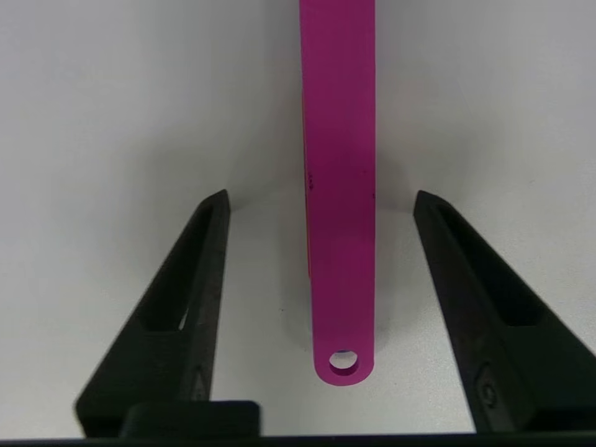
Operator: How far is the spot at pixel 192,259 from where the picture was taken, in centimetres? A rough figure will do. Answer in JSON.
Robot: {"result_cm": 10}
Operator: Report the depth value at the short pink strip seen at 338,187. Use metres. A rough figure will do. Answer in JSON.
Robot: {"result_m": 0.11}
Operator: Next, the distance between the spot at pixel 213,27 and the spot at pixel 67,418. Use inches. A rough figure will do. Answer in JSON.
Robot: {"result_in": 6}
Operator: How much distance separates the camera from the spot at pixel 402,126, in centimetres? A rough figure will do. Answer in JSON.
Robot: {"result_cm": 13}
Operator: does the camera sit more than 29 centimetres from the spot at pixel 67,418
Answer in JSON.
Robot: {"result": false}
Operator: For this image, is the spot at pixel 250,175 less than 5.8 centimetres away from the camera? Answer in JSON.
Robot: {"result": false}
